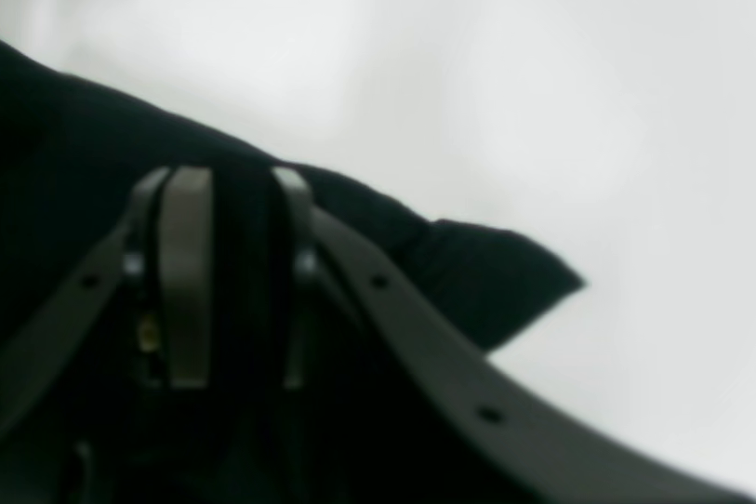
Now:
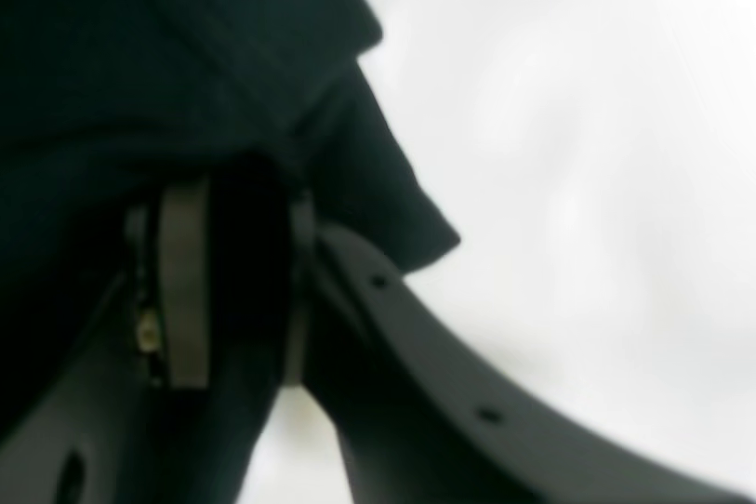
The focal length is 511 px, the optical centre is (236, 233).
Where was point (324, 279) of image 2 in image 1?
on the gripper
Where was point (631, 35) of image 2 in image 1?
[502, 183]
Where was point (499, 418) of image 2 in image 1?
on the gripper
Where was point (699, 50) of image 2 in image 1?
[539, 189]
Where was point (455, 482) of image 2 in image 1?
on the gripper
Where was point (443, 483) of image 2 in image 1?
on the gripper
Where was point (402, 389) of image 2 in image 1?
on the gripper
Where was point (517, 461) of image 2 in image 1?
on the gripper
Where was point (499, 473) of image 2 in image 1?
on the gripper
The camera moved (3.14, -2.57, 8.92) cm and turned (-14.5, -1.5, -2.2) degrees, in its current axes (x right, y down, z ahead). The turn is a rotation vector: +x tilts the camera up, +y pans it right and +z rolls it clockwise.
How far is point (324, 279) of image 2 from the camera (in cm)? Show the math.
Same point in image 1: it moves with the camera, so can't triangulate
Depth by eye ≈ 8.7 cm
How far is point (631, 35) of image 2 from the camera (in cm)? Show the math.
Same point in image 1: (502, 183)
Lens distortion: small
Without the rotation = (502, 183) rotated by (14.5, 1.5, 2.2) degrees = (540, 56)
Disparity in x = 540 - 631 = -91 px
Pixels from centre = 540 - 236 = 304 px
Depth = (focal length × move right - pixels from centre × move ahead) / disparity = (511 × 3.14 - 304 × 8.92) / (-91) = (1604.54 - 2711.68) / (-91) = -1107.14 / (-91) = 12.2 cm
